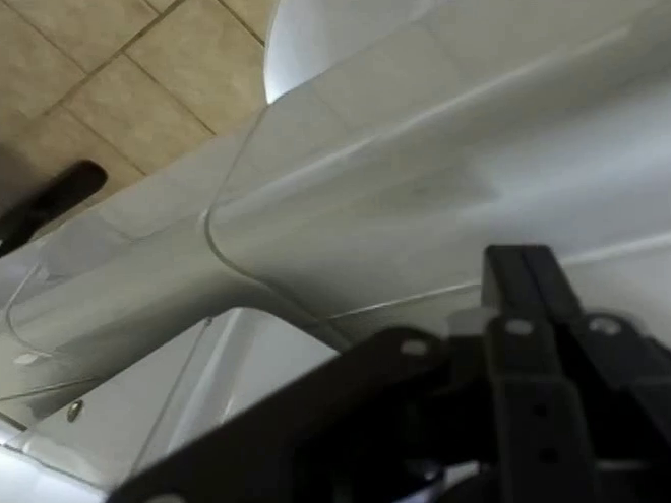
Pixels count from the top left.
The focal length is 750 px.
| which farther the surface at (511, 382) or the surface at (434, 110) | The surface at (434, 110). |
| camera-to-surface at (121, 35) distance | 62 in. |
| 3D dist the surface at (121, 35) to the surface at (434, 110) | 61 in. |
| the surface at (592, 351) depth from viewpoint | 5 in. |
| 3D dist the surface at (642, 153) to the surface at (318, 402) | 3 in. |
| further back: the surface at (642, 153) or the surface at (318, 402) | The surface at (642, 153). |
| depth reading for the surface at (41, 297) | 12 in. |
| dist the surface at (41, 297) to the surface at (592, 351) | 10 in. |
